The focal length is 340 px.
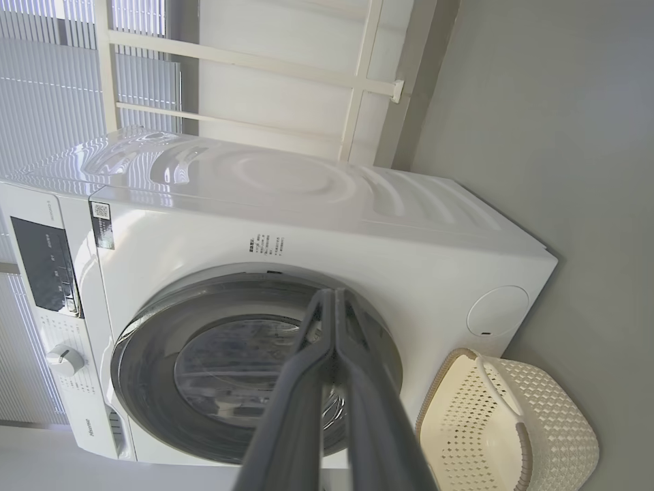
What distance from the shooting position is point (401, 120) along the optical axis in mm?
1092

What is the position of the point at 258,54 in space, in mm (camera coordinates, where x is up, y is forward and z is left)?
(593, 1026, 213)

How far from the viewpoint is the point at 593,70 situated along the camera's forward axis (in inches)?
19.23

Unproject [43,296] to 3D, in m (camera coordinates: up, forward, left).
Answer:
(-0.072, 0.451, 0.396)

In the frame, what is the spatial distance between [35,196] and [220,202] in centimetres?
21.3

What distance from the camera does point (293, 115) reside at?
1.134m

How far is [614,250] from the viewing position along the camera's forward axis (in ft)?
1.441

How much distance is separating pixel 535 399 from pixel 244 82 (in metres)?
1.104

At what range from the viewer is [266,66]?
1027 mm

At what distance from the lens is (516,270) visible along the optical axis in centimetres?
50.9

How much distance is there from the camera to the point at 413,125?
108.3 cm

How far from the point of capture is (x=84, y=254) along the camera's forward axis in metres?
0.417

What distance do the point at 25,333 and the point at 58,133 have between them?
1.028 m

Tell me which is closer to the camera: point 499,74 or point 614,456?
point 614,456

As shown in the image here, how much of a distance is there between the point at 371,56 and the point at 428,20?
0.630ft

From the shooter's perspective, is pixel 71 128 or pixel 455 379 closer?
pixel 455 379

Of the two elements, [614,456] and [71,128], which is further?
[71,128]

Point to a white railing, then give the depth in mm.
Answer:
(269,65), 1026 mm
